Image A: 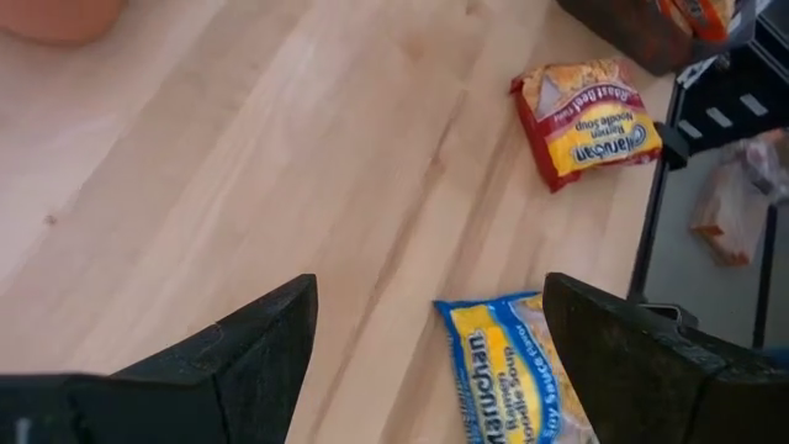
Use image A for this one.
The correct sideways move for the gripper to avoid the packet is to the left.
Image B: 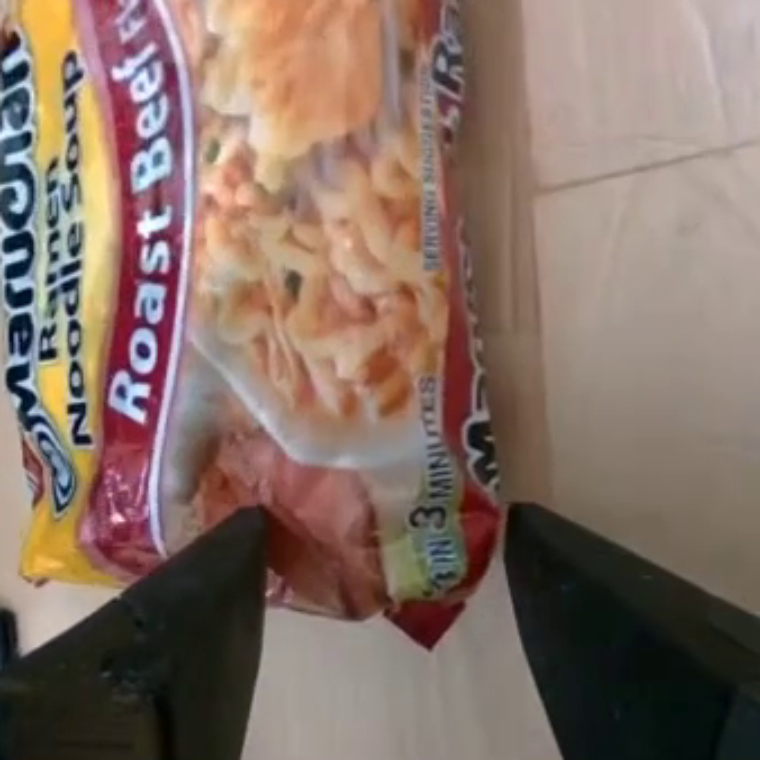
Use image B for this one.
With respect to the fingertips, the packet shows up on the left side of the frame.
